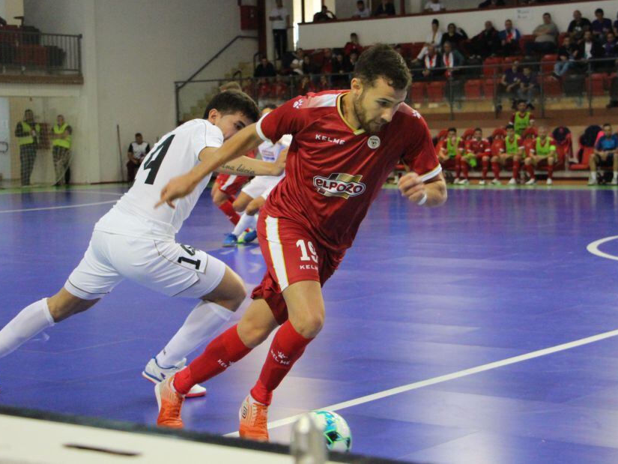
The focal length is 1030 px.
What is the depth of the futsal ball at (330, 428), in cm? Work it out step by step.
Opposite edges: (326, 409), (345, 452)
Actual span: about 20.0 cm
Apparent span = sqrt((345 - 326)^2 + (452 - 409)^2) = 47 px
Distance = focal length * actual span / apparent span = 1030 * 20.0 / 47 = 438.3 cm
